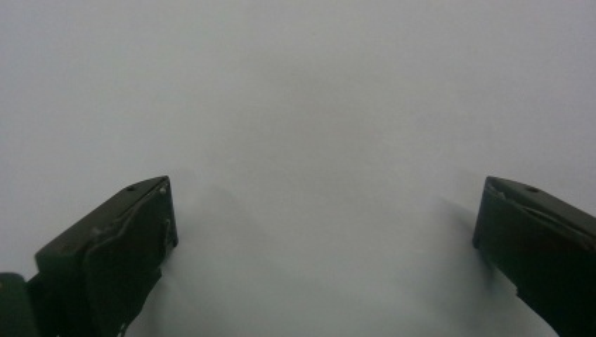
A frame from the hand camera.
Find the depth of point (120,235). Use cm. Maybe 6.7cm.
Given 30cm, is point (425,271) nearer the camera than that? yes
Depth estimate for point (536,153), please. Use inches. Roughly 4.8in from the viewpoint.
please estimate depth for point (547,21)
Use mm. About 143mm.
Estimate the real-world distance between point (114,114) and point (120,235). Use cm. My estimate is 8.5cm.
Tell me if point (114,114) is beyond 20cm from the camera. no
